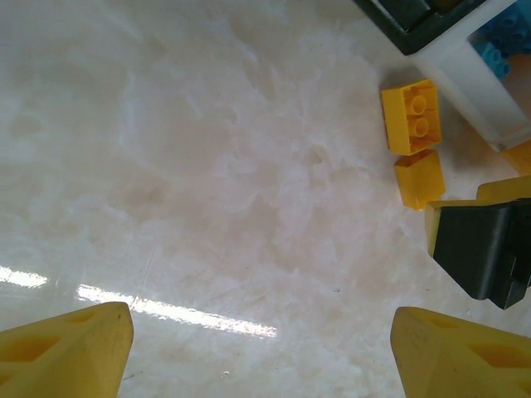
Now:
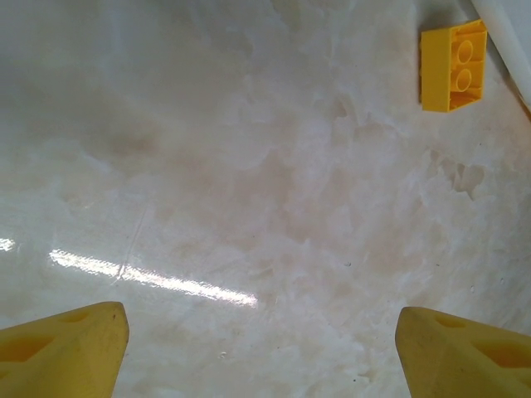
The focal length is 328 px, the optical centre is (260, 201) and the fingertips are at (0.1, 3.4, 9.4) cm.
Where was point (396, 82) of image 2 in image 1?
[364, 131]
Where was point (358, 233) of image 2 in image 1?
[343, 262]
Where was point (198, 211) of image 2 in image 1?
[198, 247]
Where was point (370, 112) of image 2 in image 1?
[343, 158]
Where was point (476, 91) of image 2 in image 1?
[434, 135]
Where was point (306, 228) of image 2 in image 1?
[294, 259]
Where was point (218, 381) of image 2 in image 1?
out of view
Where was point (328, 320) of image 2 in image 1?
[322, 343]
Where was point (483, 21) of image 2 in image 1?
[430, 80]
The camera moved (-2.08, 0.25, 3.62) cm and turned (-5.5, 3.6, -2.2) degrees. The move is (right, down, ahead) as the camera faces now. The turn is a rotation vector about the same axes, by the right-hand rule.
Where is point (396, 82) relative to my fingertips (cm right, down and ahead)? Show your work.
Same point in image 1: (364, 131)
Lens distortion: small
Without the rotation = (364, 131) rotated by (5.5, -3.6, 2.2) degrees = (347, 103)
Parallax in x = 347 - 396 = -49 px
Pixels from centre = 347 - 260 = 87 px
Depth = (focal length * move right - pixels from centre * move ahead) / parallax = (328 * (-2.08) - 87 * 3.62) / (-49) = (-682.24 - 314.94) / (-49) = -997.18 / (-49) = 20.4 cm
Right of the camera ~ 8.6 cm
Down from the camera ~ -7.5 cm
From the fingertips = (right, down, depth) - fingertips = (8.6, -7.5, 20.4) - (0.1, 3.4, 9.4) = (8.5, -10.9, 11.0) cm
If I closed now, would that point be between the fingertips? no
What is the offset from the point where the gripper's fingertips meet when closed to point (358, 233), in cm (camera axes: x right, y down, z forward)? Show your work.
Same point in image 1: (343, 262)
Lens distortion: small
Without the rotation = (343, 262) rotated by (5.5, -3.6, 2.2) degrees = (319, 232)
Parallax in x = 319 - 358 = -39 px
Pixels from centre = 319 - 260 = 59 px
Depth = (focal length * move right - pixels from centre * move ahead) / parallax = (328 * (-2.08) - 59 * 3.62) / (-39) = (-682.24 - 213.58) / (-39) = -895.82 / (-39) = 23.0 cm
Right of the camera = (x - centre x) * depth / focal length = (358 - 260) * 23.0 / 328 = 6.9 cm
Down from the camera = (y - centre y) * depth / focal length = (233 - 201) * 23.0 / 328 = 2.2 cm
From the fingertips = (right, down, depth) - fingertips = (6.9, 2.2, 23.0) - (0.1, 3.4, 9.4) = (6.8, -1.2, 13.6) cm
If I closed now, would that point be between the fingertips? no
